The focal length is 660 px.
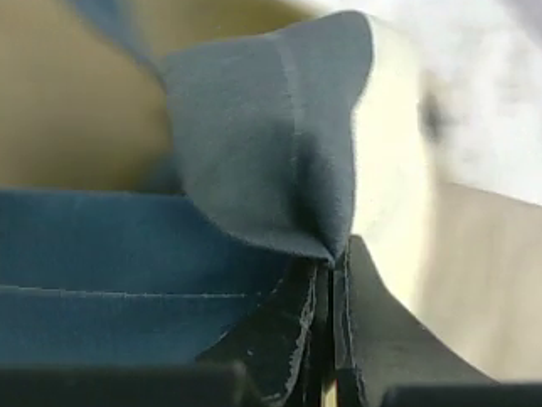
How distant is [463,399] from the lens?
0.033 m

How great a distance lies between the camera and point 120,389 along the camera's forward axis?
0.117 feet

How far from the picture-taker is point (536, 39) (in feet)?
2.374

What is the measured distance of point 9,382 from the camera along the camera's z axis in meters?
0.037

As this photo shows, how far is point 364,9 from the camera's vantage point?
1.697 ft

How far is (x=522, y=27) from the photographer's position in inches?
27.66

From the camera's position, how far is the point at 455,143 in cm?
59.2

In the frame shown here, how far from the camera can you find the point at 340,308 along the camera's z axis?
0.101m
